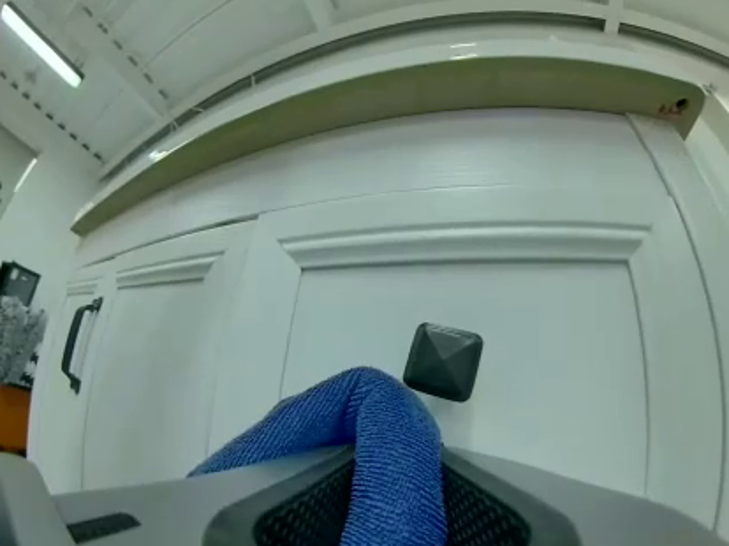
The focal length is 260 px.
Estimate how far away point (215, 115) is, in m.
0.214
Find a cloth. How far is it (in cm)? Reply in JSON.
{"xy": [372, 541], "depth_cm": 6.5}
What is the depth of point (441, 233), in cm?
13.7
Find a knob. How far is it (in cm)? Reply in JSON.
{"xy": [444, 360], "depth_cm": 10.5}
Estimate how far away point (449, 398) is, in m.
0.101
